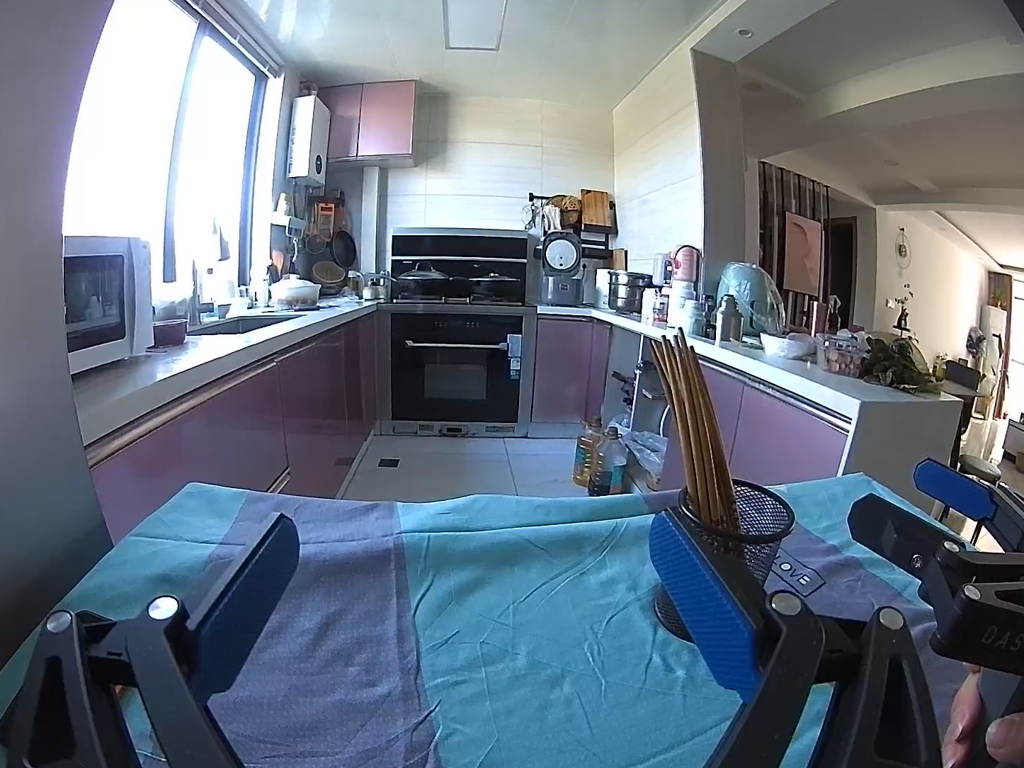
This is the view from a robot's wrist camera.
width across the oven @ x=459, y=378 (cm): 75
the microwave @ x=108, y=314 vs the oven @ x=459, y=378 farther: oven
